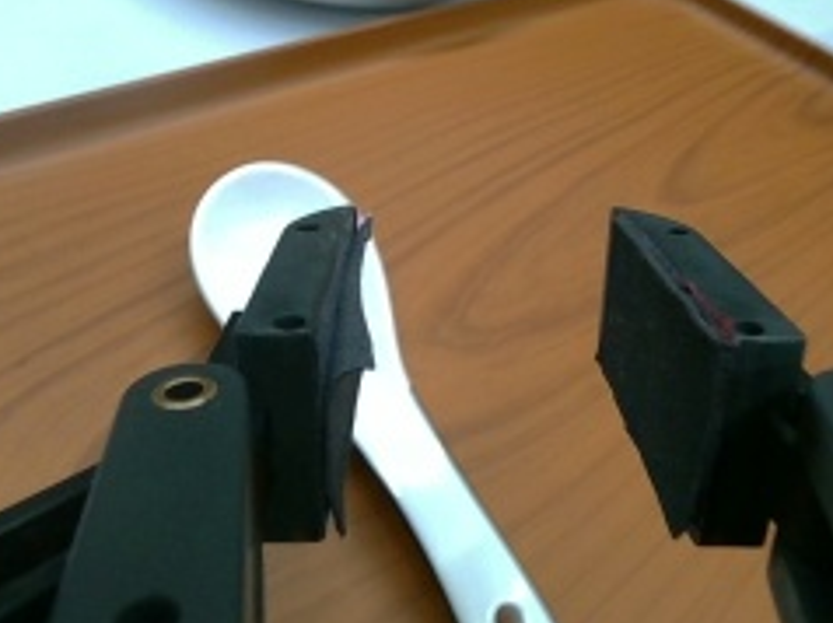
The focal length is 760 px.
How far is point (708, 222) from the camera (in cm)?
25.1
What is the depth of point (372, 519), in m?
0.15
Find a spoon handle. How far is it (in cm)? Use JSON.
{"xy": [505, 621], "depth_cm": 13.8}
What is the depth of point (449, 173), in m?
0.24
